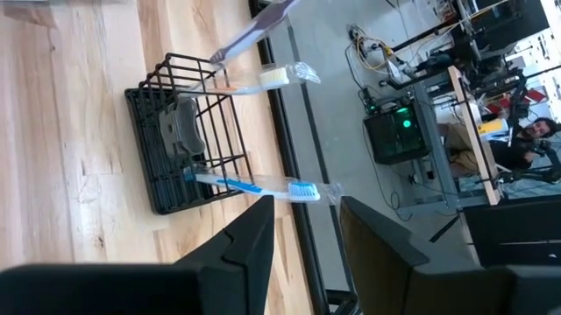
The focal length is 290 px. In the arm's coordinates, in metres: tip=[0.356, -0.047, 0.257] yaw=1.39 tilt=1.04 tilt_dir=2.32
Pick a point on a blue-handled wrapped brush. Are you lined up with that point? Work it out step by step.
Blue-handled wrapped brush: pixel (259, 185)
Spot straight below the gripper: (98, 252)
Gap right in the image: about 0.104 m
Gap up in the image: about 0.066 m
Image right, in the arm's axes = (cos(yaw), sin(yaw)) = (cos(1.39), sin(1.39)) = (0.180, 0.984)
Image up, in the arm's axes = (-sin(yaw), cos(yaw)) = (-0.984, 0.180)
Move = gap right * image right + gap up * image up = 0.104 * (0.180, 0.984) + 0.066 * (-0.984, 0.180) = (-0.046, 0.114) m
Goal = tip + move = (0.356, -0.047) + (-0.046, 0.114) = (0.310, 0.067) m
Distance to move = sqrt((-0.046)^2 + 0.114^2) = 0.123 m
Lined up (within 0.02 m)? 0.123 >= 0.02, so no
